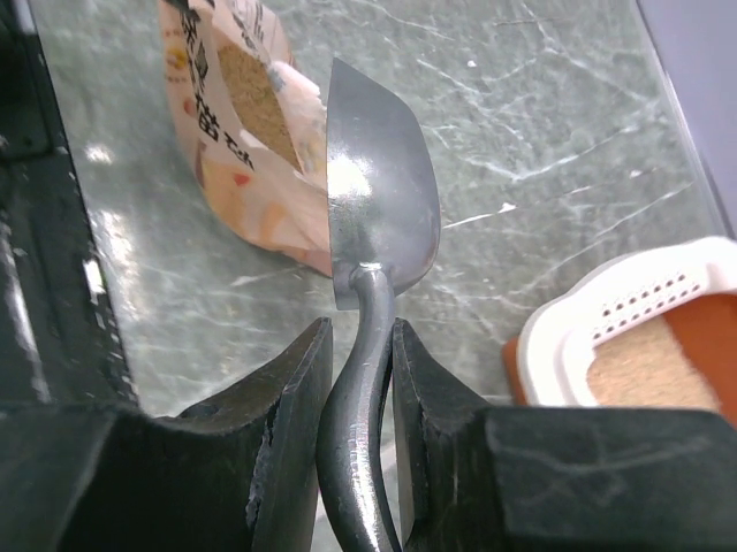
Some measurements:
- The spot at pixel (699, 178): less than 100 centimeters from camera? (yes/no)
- yes
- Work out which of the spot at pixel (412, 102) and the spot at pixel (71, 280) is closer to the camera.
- The spot at pixel (71, 280) is the nearer one.
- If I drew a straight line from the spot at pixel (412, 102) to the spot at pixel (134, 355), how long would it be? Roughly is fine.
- That's roughly 38 centimeters.
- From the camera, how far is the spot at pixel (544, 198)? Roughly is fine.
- That's 54 centimeters.
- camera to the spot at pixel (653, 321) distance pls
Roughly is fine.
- Roughly 53 centimeters.
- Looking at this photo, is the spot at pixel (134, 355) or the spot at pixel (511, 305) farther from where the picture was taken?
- The spot at pixel (511, 305).
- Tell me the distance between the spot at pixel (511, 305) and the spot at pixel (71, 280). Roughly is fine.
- 43 centimeters or so.
